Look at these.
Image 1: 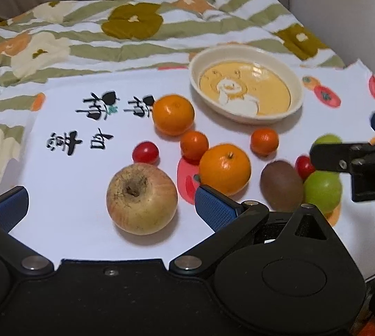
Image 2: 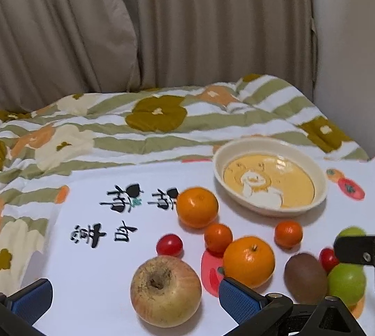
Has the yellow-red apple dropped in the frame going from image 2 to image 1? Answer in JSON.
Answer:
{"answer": "no"}
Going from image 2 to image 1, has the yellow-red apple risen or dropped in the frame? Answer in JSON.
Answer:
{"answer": "risen"}
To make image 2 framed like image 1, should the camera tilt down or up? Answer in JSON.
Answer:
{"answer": "down"}
